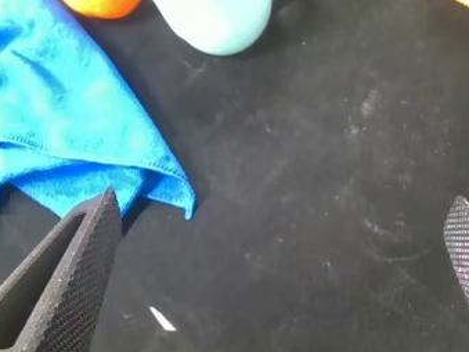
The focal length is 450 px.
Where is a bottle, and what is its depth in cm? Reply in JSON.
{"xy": [213, 7], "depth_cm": 25.6}
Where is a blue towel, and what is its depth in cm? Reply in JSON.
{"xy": [40, 128], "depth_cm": 29.3}
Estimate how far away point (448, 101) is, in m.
0.261
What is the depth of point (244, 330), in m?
0.261
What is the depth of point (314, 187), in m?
0.270
